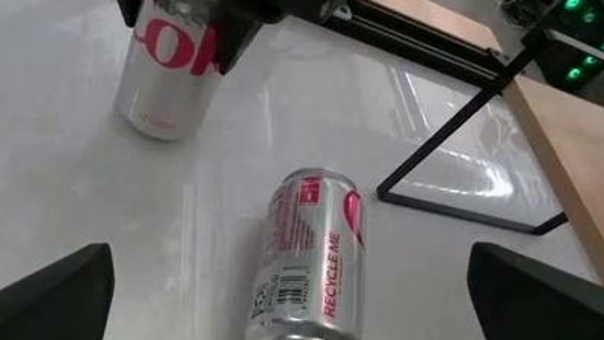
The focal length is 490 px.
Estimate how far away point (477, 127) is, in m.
0.57
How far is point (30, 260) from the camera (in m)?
0.27
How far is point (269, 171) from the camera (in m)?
0.39
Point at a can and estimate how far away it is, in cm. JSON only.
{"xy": [304, 328], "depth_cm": 24.8}
